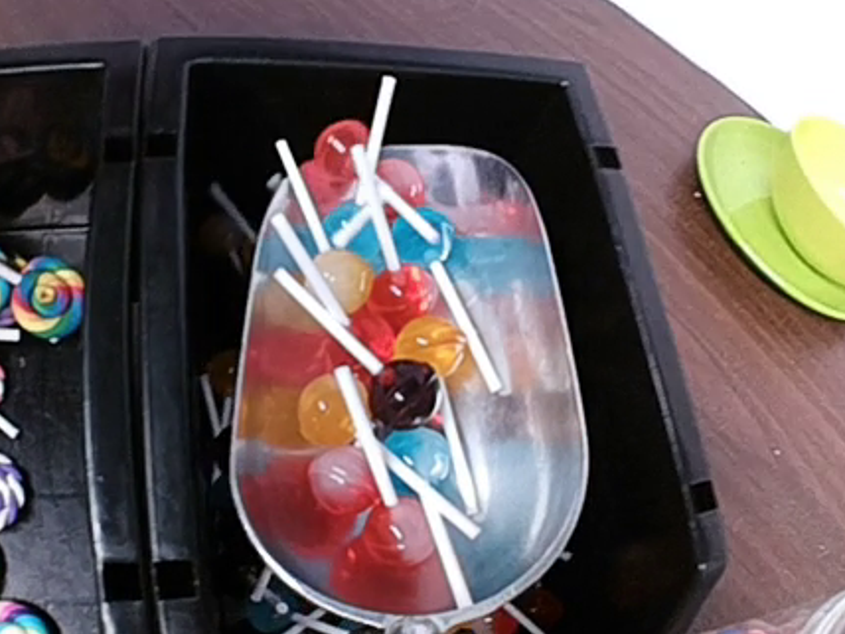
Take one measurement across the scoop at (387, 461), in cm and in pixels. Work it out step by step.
Real size ≈ 5.9 cm
Opposite edges: (231, 461), (587, 461)
Size in pixels = 587 − 231 = 356 px
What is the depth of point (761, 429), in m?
0.27
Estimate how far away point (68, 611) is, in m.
0.15
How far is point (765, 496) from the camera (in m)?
0.25
